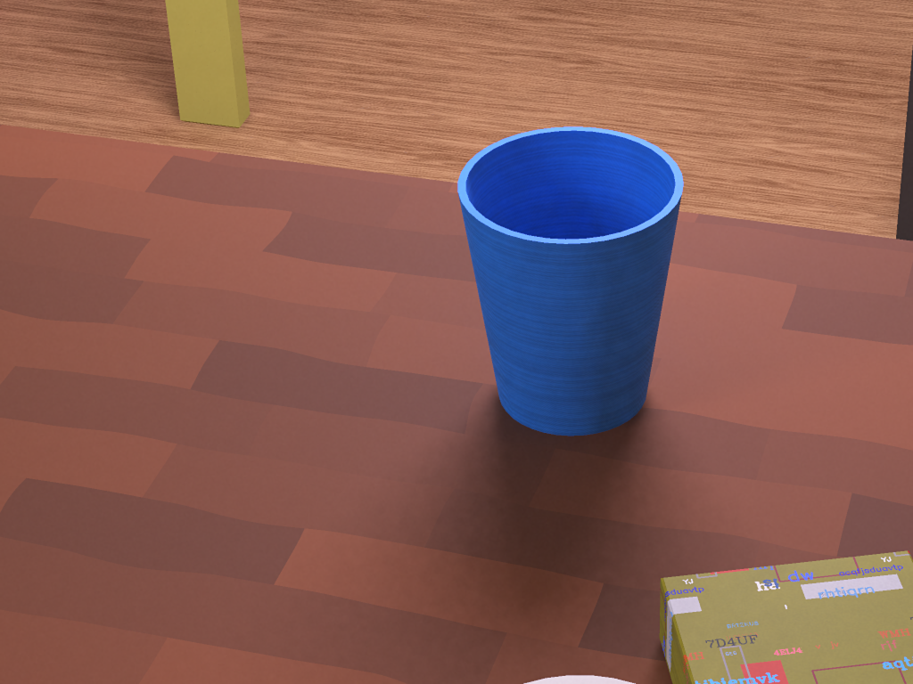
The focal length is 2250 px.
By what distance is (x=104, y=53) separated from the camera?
10.340 ft

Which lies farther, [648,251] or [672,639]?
[648,251]

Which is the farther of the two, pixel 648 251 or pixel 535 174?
pixel 535 174

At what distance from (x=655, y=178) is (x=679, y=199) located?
0.033 metres

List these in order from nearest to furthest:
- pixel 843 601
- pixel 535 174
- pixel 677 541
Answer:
pixel 843 601
pixel 677 541
pixel 535 174

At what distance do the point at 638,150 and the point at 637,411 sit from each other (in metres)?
0.102

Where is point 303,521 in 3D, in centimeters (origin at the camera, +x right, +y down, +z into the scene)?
(-5.7, 6.7, 83.3)

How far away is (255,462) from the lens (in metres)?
0.864

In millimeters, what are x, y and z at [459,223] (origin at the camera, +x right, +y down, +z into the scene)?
(1, -53, 999)

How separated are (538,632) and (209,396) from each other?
0.630ft

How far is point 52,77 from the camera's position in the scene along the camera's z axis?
10.176 feet

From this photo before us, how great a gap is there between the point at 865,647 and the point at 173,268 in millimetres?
382

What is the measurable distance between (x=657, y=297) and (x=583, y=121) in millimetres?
2117

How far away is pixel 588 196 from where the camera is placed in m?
0.881

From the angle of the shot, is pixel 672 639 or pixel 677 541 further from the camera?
pixel 677 541

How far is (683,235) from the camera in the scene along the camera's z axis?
3.227 ft

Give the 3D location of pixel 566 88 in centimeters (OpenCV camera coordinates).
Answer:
(14.8, -34.0, 301.7)

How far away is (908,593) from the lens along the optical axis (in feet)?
2.445

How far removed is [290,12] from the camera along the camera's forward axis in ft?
10.614

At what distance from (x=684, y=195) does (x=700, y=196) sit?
0.065ft

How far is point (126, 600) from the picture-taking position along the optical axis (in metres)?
0.801

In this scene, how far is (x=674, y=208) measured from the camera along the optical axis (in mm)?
822

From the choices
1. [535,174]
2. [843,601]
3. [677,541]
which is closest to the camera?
[843,601]
